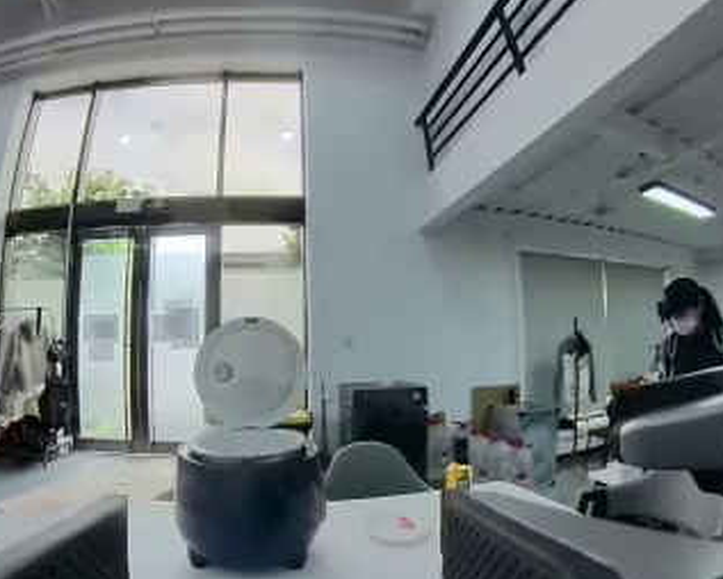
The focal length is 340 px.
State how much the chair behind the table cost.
Can't tell from the photo.
The spot at (133,149) to the cooker @ (245,493), how far?
A string stretched from the spot at (133,149) to the cooker @ (245,493) would measure 4.54 meters.
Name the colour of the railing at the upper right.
The railing is black.
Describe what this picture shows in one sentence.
A rice cooker with its lid open stands on a white table in a tall room with large windows, glass doors and a person in a mask at the right, with robot or gripper parts at the edges of the view.
